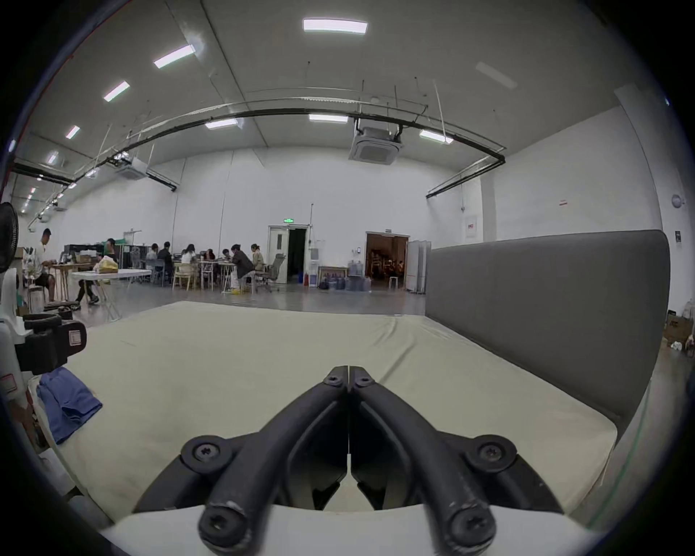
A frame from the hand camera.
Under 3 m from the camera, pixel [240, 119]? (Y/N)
N.
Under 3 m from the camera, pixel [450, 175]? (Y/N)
N.
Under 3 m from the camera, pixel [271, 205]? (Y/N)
N.
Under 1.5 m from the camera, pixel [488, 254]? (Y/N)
Y.
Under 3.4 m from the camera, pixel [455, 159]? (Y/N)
N.
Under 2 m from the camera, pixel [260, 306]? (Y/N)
N.
